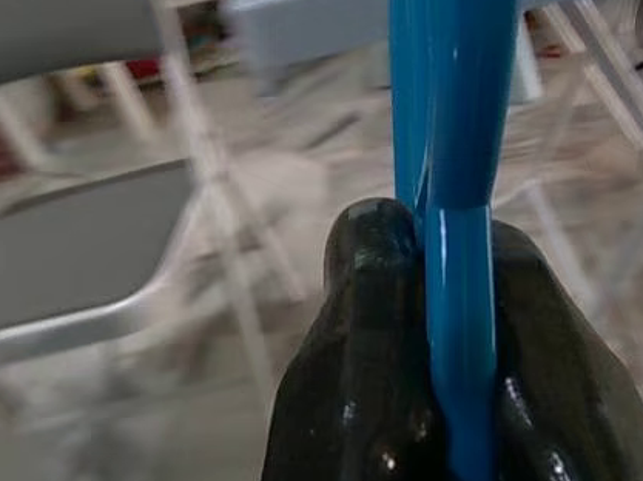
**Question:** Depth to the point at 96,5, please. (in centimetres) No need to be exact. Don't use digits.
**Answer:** eighty-five centimetres

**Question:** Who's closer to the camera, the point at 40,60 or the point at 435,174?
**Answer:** the point at 435,174

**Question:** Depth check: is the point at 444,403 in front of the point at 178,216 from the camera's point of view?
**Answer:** yep

